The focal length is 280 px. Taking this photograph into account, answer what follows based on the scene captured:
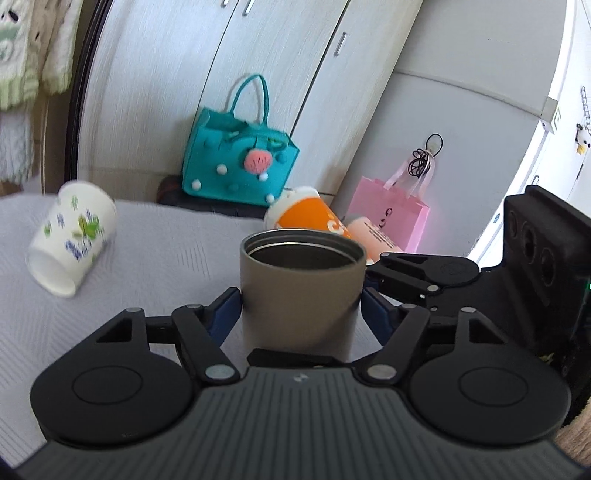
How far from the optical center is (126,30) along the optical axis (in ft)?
1.567

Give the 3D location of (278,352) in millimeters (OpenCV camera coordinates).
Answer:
(-11, 65, 133)

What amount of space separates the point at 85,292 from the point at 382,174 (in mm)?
1063

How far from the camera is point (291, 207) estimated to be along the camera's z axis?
327 mm

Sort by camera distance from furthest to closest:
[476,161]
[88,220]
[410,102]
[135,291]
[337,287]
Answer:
1. [410,102]
2. [476,161]
3. [135,291]
4. [88,220]
5. [337,287]

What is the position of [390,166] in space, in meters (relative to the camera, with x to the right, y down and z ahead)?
(0.364, -0.241, 1.033)

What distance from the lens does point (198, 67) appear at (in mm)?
654

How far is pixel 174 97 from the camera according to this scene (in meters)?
0.672

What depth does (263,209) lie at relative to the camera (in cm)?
82.3

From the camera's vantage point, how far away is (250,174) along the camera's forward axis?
737 millimetres

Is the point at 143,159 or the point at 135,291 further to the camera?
the point at 143,159

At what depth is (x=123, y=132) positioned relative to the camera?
646 mm

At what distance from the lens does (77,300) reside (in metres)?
0.162

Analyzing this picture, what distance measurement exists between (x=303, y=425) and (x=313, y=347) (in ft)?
0.307

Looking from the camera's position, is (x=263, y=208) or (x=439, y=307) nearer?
(x=439, y=307)

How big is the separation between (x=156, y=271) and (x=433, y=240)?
33.15 inches

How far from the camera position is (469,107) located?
0.733 m

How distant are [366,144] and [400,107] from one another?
0.230 meters

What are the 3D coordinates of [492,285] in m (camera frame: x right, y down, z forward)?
(0.126, 0.038, 0.144)

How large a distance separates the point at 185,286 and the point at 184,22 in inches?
28.38

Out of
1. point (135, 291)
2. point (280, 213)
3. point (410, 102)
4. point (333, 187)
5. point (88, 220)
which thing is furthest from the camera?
point (333, 187)

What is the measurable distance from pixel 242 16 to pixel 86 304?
0.809m

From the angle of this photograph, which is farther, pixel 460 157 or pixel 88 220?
pixel 460 157
